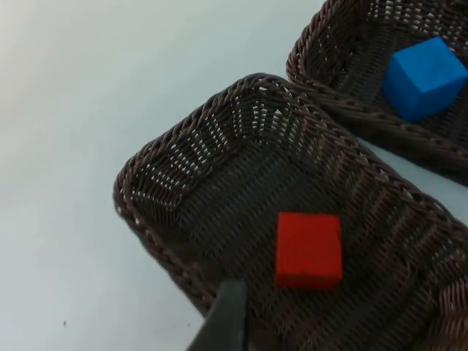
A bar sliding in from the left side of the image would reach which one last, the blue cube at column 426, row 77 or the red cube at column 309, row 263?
The blue cube
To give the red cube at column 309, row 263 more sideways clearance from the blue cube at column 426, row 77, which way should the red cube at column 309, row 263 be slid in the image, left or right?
Left
